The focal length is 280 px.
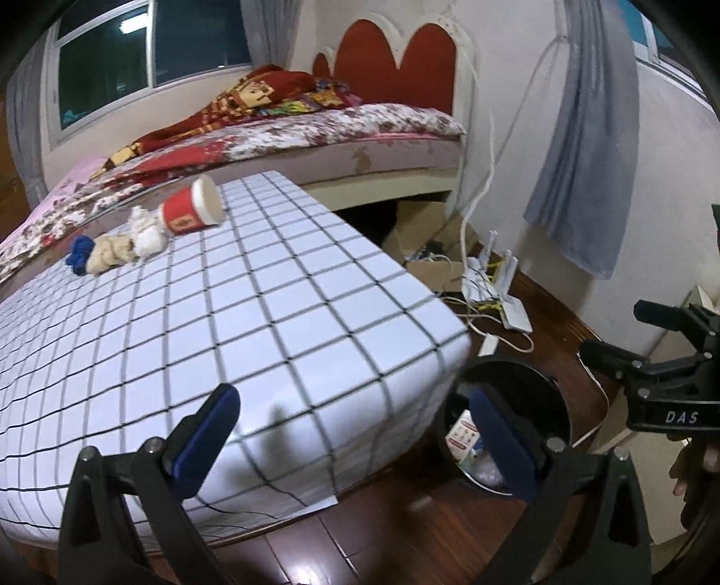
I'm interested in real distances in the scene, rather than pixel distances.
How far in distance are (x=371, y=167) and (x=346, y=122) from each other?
155 mm

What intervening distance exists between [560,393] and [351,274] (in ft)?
1.308

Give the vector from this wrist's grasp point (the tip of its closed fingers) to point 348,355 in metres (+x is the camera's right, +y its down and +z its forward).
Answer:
(-0.002, -0.003, 0.048)

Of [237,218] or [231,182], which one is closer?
[237,218]

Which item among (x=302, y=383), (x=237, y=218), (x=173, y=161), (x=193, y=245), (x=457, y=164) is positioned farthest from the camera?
(x=457, y=164)

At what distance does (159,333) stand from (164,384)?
59 mm

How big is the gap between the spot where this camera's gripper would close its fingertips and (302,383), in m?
0.046

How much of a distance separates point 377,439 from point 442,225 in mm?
977

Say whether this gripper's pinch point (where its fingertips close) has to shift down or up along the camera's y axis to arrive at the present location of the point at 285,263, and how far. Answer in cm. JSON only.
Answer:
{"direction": "up", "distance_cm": 7.6}

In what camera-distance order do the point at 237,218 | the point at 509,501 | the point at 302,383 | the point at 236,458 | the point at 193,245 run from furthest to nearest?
1. the point at 509,501
2. the point at 237,218
3. the point at 193,245
4. the point at 302,383
5. the point at 236,458

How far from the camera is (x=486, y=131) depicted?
75.5cm

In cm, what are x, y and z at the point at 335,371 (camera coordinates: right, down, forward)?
(-1.1, 4.1, 16.9)

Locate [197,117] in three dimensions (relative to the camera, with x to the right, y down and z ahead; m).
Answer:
(-0.881, -1.080, 1.110)

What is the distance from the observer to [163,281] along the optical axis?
252mm

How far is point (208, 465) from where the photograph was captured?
73mm

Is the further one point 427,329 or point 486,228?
point 486,228

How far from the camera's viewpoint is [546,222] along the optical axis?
23.67 inches

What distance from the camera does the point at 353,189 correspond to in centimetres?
75.3

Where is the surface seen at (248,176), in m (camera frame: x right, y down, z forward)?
(-0.245, -0.307, 0.565)

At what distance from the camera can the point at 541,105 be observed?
522 millimetres

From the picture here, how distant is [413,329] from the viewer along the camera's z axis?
0.192 meters

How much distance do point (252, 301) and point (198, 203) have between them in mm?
187

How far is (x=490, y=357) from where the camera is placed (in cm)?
41.5

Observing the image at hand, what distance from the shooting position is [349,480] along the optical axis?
29.3 centimetres

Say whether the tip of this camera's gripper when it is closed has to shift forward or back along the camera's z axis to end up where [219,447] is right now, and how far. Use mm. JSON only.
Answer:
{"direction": "back", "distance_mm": 47}

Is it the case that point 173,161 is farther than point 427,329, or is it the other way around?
point 173,161

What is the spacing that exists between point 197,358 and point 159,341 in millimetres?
51
